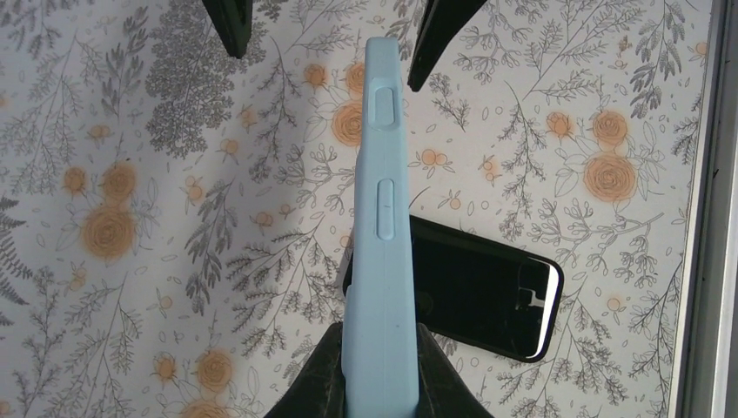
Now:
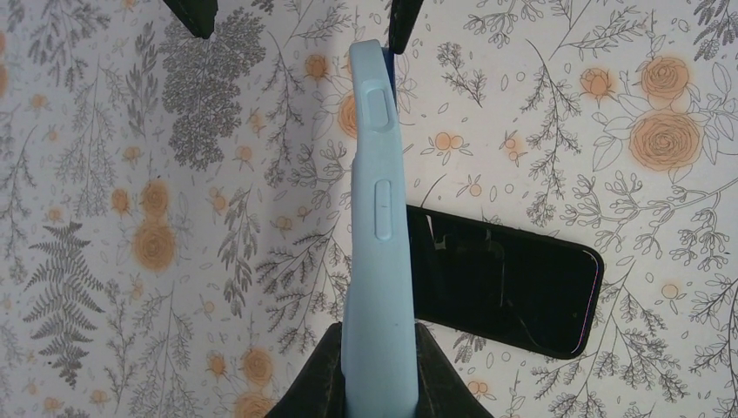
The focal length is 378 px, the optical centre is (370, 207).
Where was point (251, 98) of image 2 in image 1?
[245, 95]
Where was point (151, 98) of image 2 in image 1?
[133, 80]
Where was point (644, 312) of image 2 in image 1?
[593, 322]
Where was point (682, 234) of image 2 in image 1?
[623, 256]
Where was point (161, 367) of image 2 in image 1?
[93, 370]
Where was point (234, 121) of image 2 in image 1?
[223, 114]
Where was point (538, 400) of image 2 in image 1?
[502, 405]
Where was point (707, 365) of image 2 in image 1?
[641, 370]
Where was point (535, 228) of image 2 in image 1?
[506, 242]
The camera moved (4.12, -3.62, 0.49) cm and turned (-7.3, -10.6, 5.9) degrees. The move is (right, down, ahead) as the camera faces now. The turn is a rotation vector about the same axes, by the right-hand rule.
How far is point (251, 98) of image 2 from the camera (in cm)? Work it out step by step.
Match in image 1: (245, 95)
Lens distortion: small
Corrected for the turn = (245, 95) rotated by (7.3, 10.6, -5.9) degrees = (302, 57)
Parallax in x = 302 − 251 = 51 px
Pixels from centre = 302 − 370 = -68 px
Depth = (focal length × move right − pixels from centre × move ahead) / parallax = (378 × 4.12 − (-68) × 0.49) / 51 = (1557.36 − (-33.32)) / 51 = 1590.68 / 51 = 31.2 cm
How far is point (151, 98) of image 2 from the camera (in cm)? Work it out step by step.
Match in image 1: (133, 80)
Lens distortion: small
Corrected for the turn = (133, 80) rotated by (7.3, 10.6, -5.9) degrees = (200, 60)
Parallax in x = 200 − 151 = 49 px
Pixels from centre = 200 − 370 = -170 px
Depth = (focal length × move right − pixels from centre × move ahead) / parallax = (378 × 4.12 − (-170) × 0.49) / 49 = (1557.36 − (-83.3)) / 49 = 1640.66 / 49 = 33.5 cm
